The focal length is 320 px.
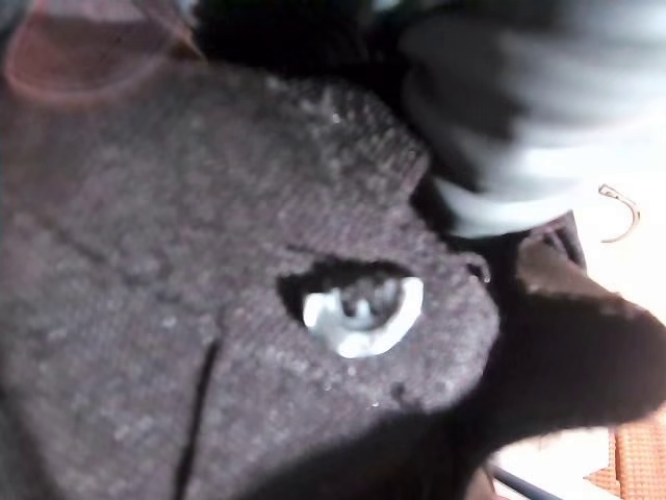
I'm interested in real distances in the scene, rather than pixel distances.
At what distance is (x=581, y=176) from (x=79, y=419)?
0.349ft

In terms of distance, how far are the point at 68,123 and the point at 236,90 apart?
0.037 m

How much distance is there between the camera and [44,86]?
2.82 inches

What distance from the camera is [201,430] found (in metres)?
0.061

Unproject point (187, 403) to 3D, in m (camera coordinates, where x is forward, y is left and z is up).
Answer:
(0.062, 0.029, -0.026)

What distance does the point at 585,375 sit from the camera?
0.066 metres

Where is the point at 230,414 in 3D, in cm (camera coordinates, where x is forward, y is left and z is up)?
(6.2, 2.1, -2.8)

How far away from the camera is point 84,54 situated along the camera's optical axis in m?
0.074

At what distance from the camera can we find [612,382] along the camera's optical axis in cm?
6.4

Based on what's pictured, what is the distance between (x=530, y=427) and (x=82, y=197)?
10.1 cm

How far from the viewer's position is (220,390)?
0.062m

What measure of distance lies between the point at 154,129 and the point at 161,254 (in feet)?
0.091

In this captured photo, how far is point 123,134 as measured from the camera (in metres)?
0.070

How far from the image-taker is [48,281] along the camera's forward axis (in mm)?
66

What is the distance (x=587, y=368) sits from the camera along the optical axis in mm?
67

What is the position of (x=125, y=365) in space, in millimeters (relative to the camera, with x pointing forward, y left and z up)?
(64, 42, -19)

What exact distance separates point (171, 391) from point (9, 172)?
0.059 metres
